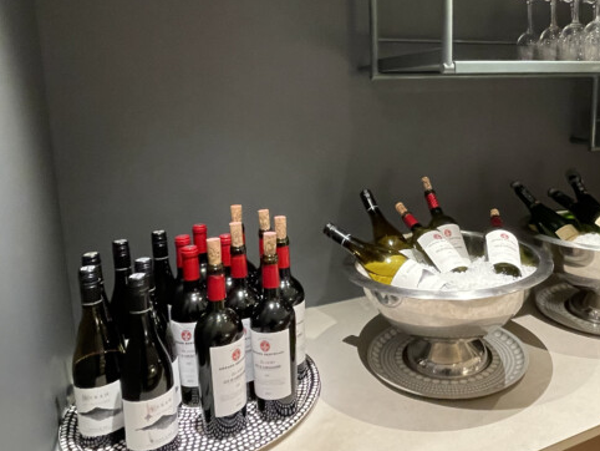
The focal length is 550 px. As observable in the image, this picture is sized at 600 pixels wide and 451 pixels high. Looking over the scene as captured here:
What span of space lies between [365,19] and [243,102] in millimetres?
388

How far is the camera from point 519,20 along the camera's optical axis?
1.53 m

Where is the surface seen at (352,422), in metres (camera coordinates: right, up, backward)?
(0.11, -0.36, -1.04)

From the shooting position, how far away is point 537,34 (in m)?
1.36

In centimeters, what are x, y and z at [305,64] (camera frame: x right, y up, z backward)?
(2, 41, -136)

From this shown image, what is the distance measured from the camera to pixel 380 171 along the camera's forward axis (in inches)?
58.4

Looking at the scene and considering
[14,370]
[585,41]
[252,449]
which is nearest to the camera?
[14,370]

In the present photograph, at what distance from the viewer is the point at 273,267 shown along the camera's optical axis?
42.1 inches

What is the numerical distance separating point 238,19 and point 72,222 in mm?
575

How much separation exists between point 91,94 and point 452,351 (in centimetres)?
94

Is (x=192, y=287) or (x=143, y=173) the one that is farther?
(x=143, y=173)

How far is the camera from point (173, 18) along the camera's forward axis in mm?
1245

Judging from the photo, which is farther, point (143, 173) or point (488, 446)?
point (143, 173)

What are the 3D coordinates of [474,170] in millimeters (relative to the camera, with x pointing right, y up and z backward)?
(533, 169, -1578)

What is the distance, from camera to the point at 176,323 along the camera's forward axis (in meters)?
1.06

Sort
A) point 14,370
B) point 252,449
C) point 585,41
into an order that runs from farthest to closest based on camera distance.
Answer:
point 585,41
point 252,449
point 14,370

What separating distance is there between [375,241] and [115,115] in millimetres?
689

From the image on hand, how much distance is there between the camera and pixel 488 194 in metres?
1.61

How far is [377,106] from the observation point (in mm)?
1440

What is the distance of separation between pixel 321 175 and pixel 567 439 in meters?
0.82

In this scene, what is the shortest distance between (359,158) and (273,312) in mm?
579

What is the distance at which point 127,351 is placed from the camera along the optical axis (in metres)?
1.00
